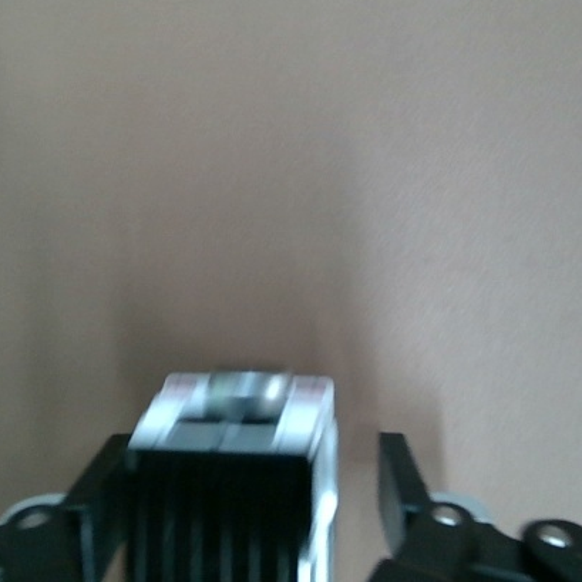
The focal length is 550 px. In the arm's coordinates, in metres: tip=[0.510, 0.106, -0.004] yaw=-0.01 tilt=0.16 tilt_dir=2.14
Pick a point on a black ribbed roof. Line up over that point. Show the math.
Black ribbed roof: pixel (226, 512)
Where the gripper would land: (257, 455)
Offset right in the picture ≈ -0.001 m
Offset up in the picture ≈ 0.001 m
Picture right, in the arm's axes = (cos(yaw), sin(yaw)) = (cos(-0.01), sin(-0.01)) = (1.000, -0.010)
Picture up, in the arm's axes = (-sin(yaw), cos(yaw)) = (0.010, 1.000)
Move = offset right × picture right + offset up × picture up = -0.001 × (1.000, -0.010) + 0.001 × (0.010, 1.000) = (-0.001, 0.001) m
New position = tip + move = (0.510, 0.106) + (-0.001, 0.001) = (0.509, 0.107) m
Distance to move = √((-0.001)² + 0.001²) = 0.001 m
Lined up already (within 0.02 m)? 0.001 < 0.02, so yes
